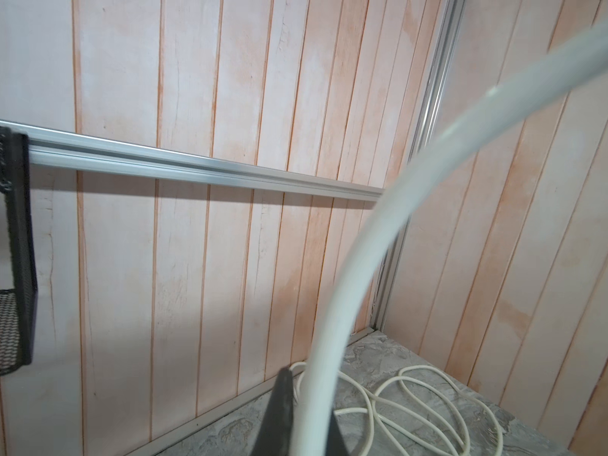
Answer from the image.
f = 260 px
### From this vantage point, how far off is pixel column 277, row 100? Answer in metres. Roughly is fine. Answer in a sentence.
Pixel column 277, row 100 appears at a camera distance of 0.41 metres.

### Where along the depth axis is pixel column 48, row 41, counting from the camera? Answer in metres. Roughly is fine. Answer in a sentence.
From the lens, pixel column 48, row 41 is about 0.23 metres away.

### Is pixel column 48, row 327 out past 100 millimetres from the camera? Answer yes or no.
yes

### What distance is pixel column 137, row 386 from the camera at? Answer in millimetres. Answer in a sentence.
The z-distance from the camera to pixel column 137, row 386 is 352 millimetres.

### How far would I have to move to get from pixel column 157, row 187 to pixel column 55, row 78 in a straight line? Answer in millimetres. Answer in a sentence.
A straight line from pixel column 157, row 187 to pixel column 55, row 78 would be 127 millimetres long.

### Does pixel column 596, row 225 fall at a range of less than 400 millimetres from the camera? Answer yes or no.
no

